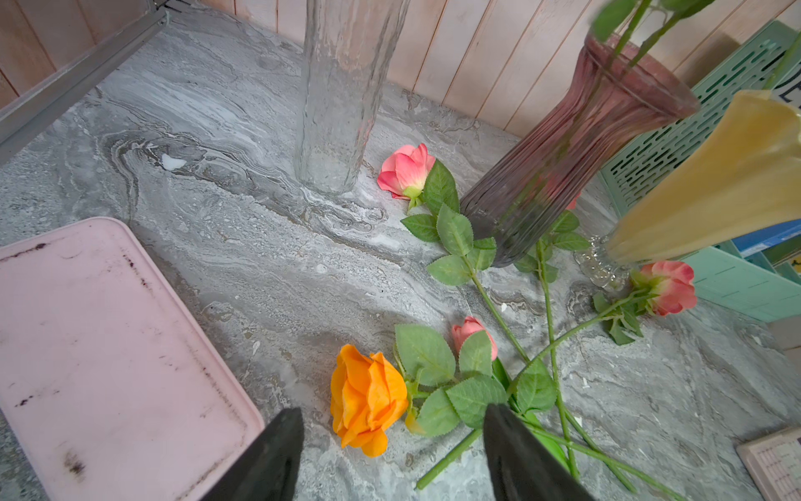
[request] If the gripper pulled the purple vase sideways toward itself, which way would the purple vase slide, left or right, from the camera's view?
[reply] left
[request] If a tool sweeps the purple vase leftward in the camera image, does the purple vase get closer to the orange rose at x=368, y=387?
[reply] yes
